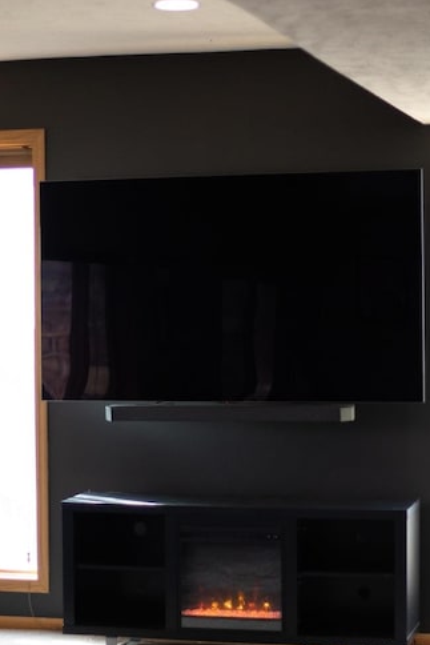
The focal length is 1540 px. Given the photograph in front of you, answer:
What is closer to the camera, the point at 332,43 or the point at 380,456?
the point at 332,43

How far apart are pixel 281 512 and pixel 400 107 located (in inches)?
69.2

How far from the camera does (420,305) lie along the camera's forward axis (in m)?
6.56

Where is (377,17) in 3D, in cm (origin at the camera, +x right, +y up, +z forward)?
(46, 87, 442)

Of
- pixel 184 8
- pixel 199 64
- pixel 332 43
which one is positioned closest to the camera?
pixel 332 43

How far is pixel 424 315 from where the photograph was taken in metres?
6.78

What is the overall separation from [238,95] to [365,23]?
2.51 metres

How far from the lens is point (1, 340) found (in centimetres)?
732

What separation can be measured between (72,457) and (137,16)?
7.13 ft

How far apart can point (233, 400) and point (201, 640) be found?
1.04 metres

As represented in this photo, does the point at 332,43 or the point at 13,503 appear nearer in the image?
the point at 332,43

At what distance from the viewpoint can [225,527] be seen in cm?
661

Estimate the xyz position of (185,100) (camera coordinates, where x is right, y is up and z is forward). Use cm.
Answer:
(-13, 101, 705)

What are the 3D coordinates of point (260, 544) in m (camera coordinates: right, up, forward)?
(0.19, -0.95, 6.65)

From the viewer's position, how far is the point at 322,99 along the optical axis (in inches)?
272

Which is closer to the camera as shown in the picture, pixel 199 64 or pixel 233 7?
pixel 233 7

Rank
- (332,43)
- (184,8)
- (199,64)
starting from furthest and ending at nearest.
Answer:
(199,64), (184,8), (332,43)

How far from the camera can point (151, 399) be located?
6.85 m

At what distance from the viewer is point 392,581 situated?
6.52 meters

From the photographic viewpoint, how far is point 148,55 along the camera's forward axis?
7.10 meters

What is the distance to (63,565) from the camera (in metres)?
6.79

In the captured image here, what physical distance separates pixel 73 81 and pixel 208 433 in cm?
175

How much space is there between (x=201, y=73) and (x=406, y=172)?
3.64 feet
